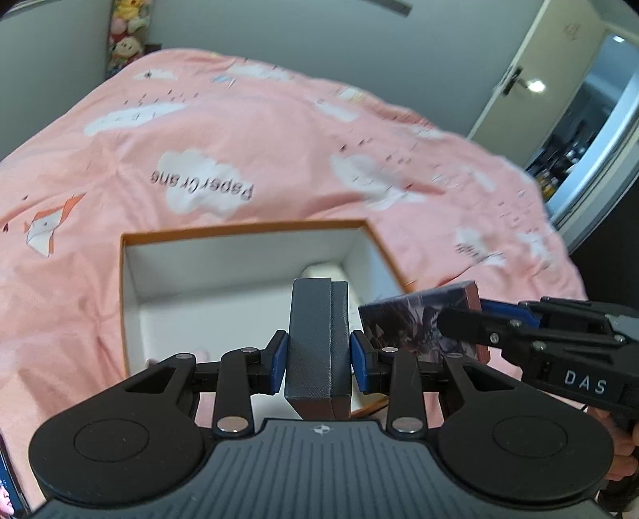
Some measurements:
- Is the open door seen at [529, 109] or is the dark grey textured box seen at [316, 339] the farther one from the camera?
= open door
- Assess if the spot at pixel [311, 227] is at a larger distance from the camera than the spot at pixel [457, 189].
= no
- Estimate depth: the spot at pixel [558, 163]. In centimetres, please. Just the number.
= 295.5
